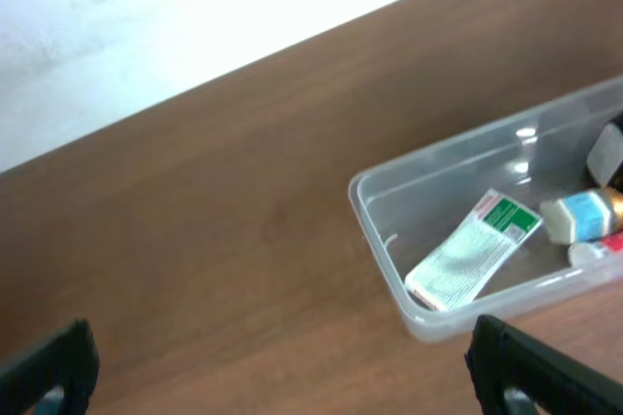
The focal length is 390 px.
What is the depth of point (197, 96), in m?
0.596
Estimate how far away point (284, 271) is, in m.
0.397
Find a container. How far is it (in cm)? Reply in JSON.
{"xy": [518, 155], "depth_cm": 35.0}
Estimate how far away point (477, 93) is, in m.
0.470
